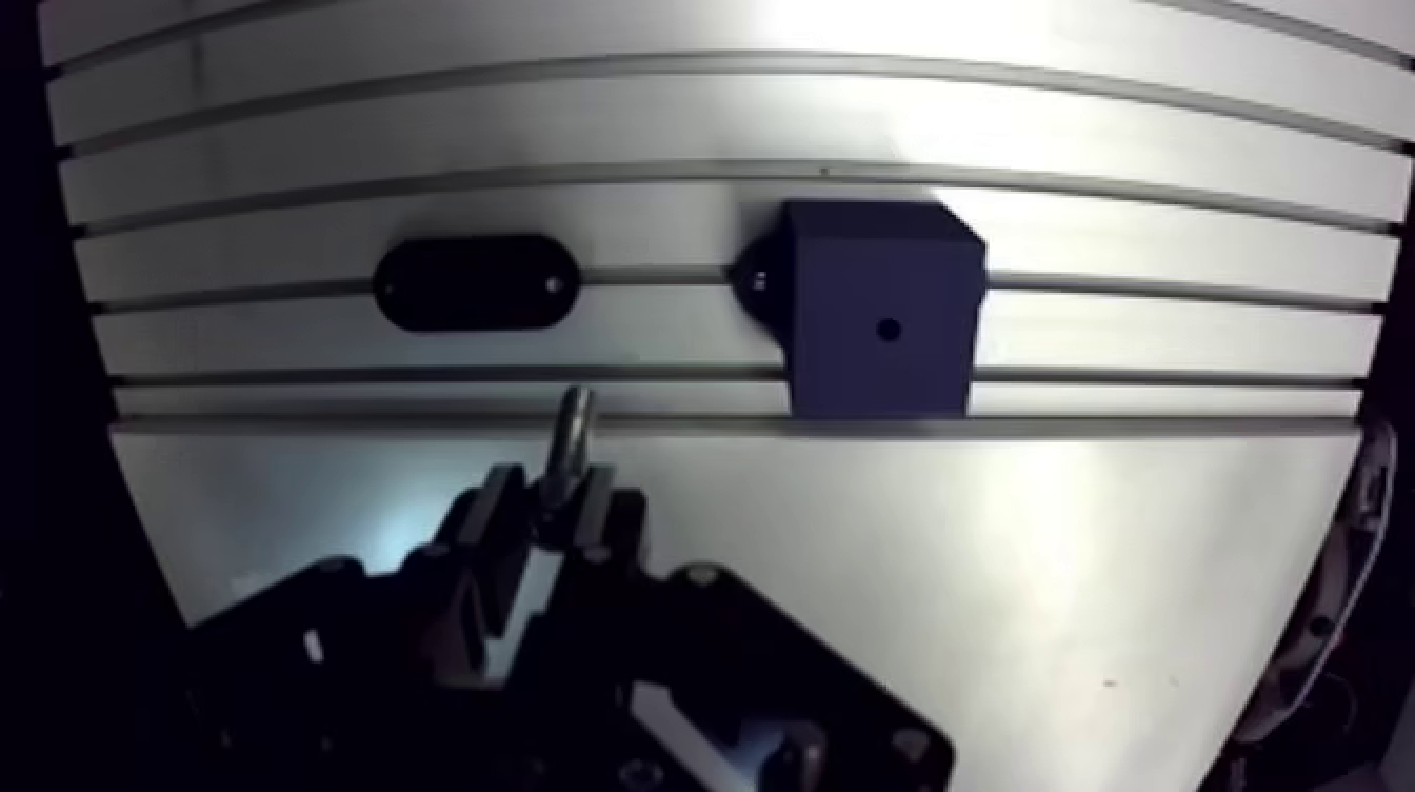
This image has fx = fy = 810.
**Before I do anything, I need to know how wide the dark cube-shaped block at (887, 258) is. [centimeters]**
7.3 cm

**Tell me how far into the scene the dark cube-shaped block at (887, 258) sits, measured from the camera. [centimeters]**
29.7 cm

